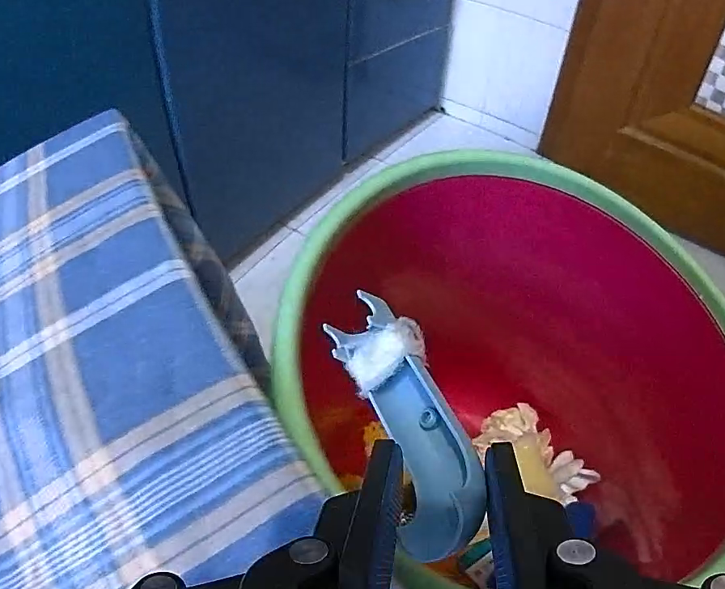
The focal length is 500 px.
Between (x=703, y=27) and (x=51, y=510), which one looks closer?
(x=51, y=510)

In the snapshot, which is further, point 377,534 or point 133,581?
point 133,581

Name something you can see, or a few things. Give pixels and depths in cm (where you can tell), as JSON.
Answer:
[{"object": "blue plaid cloth", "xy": [14, 381]}, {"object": "light blue plastic hook", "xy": [426, 445], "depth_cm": 12.9}]

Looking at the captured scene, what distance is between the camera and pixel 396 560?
13.9cm

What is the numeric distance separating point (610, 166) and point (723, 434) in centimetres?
91.4

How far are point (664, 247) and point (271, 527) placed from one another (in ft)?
0.838

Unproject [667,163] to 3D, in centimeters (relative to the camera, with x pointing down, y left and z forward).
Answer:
(-29.1, -63.1, 88.7)

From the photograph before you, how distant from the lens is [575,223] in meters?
0.279

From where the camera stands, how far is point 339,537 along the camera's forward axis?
8.5cm

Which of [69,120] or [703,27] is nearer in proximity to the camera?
[69,120]

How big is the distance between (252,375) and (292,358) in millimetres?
17

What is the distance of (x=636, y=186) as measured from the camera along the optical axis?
96.8cm

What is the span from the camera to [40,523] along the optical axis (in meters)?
0.131

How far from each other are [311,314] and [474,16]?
1.114 meters

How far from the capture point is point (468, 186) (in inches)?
10.64

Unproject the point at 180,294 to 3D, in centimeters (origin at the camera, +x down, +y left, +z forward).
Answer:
(-0.1, 7.4, 19.2)

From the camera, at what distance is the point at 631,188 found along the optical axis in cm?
97.8

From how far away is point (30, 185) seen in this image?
0.250 metres
